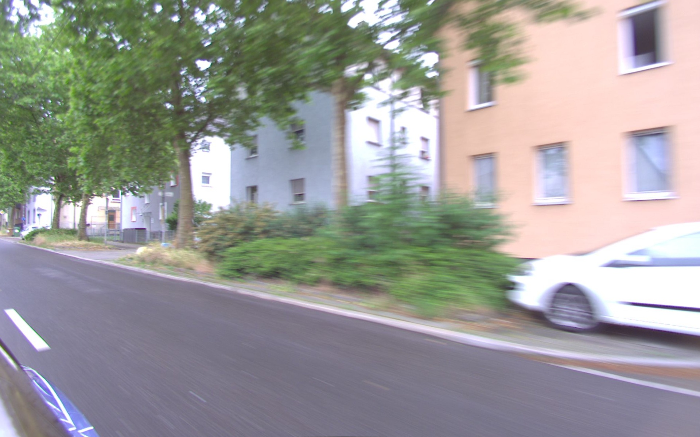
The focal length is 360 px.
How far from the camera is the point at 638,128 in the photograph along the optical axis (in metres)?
8.61

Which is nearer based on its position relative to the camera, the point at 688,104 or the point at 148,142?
the point at 688,104

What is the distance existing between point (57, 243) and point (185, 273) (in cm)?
1798

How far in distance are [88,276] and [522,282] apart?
11.6m

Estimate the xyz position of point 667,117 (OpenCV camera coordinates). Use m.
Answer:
(7.35, -2.21, 8.28)

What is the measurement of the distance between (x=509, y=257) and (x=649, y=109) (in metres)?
5.91

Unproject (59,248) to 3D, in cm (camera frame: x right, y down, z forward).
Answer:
(-1675, 177, 2141)

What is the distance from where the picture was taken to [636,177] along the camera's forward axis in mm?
8828

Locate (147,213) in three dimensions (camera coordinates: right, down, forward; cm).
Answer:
(-1972, -38, 3632)

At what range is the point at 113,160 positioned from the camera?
1620 centimetres

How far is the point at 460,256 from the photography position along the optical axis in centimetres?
584

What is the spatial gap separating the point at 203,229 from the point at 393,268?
6.06 m

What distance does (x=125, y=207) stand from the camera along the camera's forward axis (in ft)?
132

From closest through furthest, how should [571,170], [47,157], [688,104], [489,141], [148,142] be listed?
[688,104]
[571,170]
[489,141]
[148,142]
[47,157]

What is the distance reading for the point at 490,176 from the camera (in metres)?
11.2

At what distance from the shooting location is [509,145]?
34.6ft

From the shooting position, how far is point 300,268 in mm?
7375

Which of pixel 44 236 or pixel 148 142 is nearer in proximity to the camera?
pixel 148 142

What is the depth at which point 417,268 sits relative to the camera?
5.76 metres

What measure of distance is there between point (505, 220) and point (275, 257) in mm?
4540

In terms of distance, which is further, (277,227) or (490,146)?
(490,146)

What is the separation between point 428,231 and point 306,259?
103 inches

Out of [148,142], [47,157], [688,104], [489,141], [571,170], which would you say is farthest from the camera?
[47,157]
